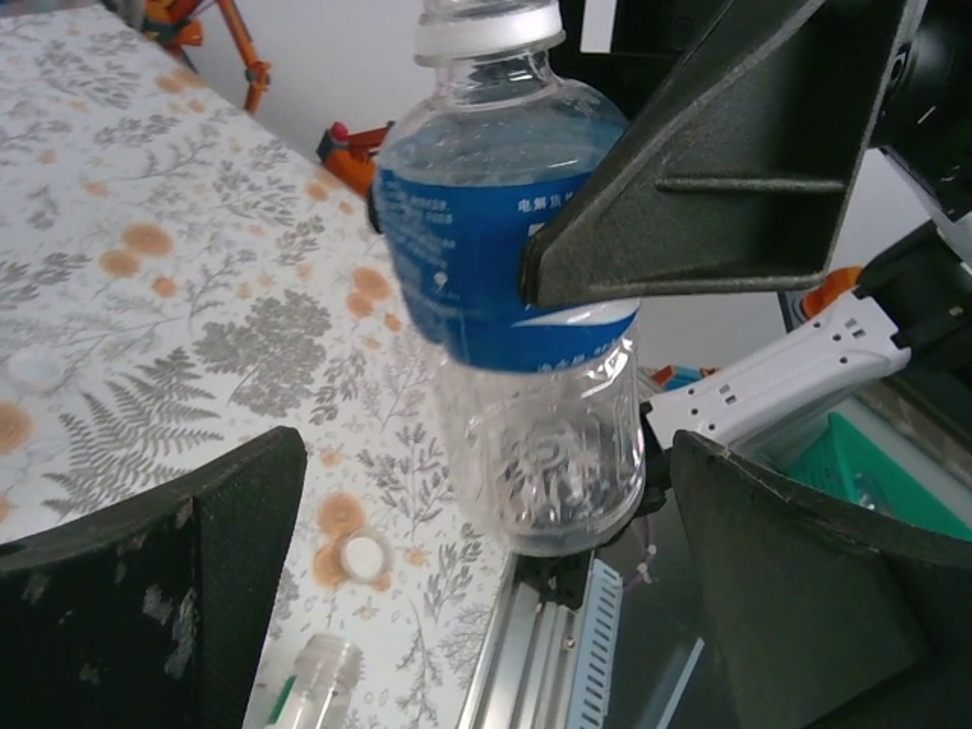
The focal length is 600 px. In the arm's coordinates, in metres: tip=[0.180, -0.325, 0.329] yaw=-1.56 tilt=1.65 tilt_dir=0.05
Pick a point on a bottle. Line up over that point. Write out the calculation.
Bottle: at (501, 274)
Going straight down, the gripper lands at: (485, 440)
Gap right in the image ~ -0.019 m (measured in the arm's xy plane; from this camera angle, the point appears right of the landing spot)
Gap up in the image ~ 0.008 m
Image right, in the arm's axes = (cos(yaw), sin(yaw)) = (cos(-1.56), sin(-1.56)) = (0.011, -1.000)
Image up, in the arm's axes = (-sin(yaw), cos(yaw)) = (1.000, 0.011)
Move = gap right * image right + gap up * image up = -0.019 * (0.011, -1.000) + 0.008 * (1.000, 0.011) = (0.008, 0.019) m
Target = tip + move = (0.180, -0.325) + (0.008, 0.019) = (0.188, -0.306) m
Length of the move = sqrt(0.008**2 + 0.019**2) = 0.021 m
Lined up before the move (within 0.02 m)? 0.021 >= 0.02, so no
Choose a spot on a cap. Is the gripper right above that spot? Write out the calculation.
Cap: at (362, 558)
Going straight down, the gripper lands at: (485, 440)
Gap right in the image ~ 0.070 m (measured in the arm's xy plane; from this camera angle, the point appears left of the landing spot)
Gap up in the image ~ 0.126 m (measured in the arm's xy plane; from this camera angle, the point appears below the landing spot)
Image right, in the arm's axes = (cos(yaw), sin(yaw)) = (cos(-1.56), sin(-1.56)) = (0.011, -1.000)
Image up, in the arm's axes = (-sin(yaw), cos(yaw)) = (1.000, 0.011)
Move = gap right * image right + gap up * image up = 0.070 * (0.011, -1.000) + 0.126 * (1.000, 0.011) = (0.127, -0.069) m
Target = tip + move = (0.180, -0.325) + (0.127, -0.069) = (0.307, -0.394) m
Length of the move = sqrt(0.127**2 + (-0.069)**2) = 0.145 m
Lined up (within 0.02 m)? 0.145 >= 0.02, so no
